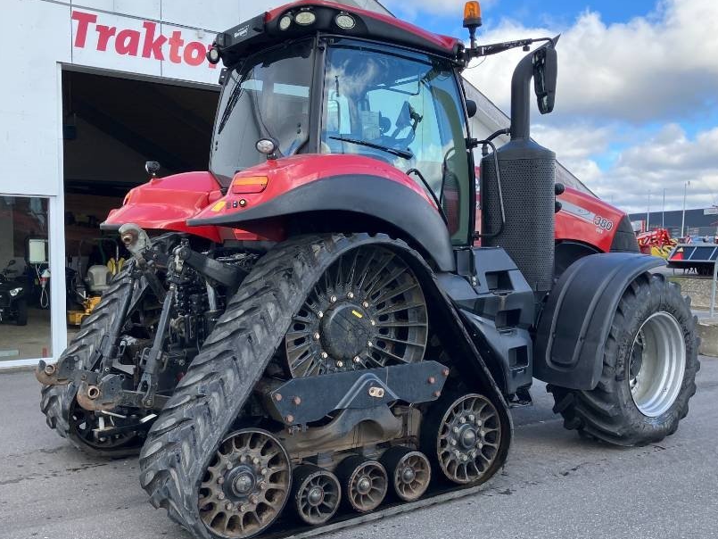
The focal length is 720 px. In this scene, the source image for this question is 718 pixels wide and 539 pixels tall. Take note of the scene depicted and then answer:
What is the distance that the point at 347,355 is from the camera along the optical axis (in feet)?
12.9

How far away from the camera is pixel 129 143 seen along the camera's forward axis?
19.8 m

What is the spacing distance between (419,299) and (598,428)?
208 cm

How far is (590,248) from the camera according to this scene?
657 centimetres

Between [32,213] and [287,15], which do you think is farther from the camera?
[32,213]

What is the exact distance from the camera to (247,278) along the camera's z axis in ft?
12.4

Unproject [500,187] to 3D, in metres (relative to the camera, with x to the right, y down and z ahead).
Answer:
(1.03, -0.59, 5.29)

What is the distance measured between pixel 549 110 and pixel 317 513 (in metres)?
3.07

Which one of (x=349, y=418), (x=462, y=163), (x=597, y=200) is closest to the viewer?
(x=349, y=418)

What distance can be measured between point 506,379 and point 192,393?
2.12 metres

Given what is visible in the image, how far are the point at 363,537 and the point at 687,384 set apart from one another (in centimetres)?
340

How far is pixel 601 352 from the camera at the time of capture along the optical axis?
196 inches

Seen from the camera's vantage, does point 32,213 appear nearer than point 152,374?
No

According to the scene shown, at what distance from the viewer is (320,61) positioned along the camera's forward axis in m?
4.15

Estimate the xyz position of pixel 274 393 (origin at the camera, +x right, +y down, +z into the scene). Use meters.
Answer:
(-0.42, 0.62, 3.54)

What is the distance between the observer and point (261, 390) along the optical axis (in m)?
3.69

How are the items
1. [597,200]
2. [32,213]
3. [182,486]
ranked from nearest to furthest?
[182,486] < [597,200] < [32,213]

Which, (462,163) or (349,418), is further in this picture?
(462,163)

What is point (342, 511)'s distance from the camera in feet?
12.9

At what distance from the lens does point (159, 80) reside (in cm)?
1028

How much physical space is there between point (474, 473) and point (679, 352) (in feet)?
7.98

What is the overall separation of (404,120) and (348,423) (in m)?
1.94

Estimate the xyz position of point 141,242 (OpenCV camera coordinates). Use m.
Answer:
(-1.21, -0.15, 3.97)
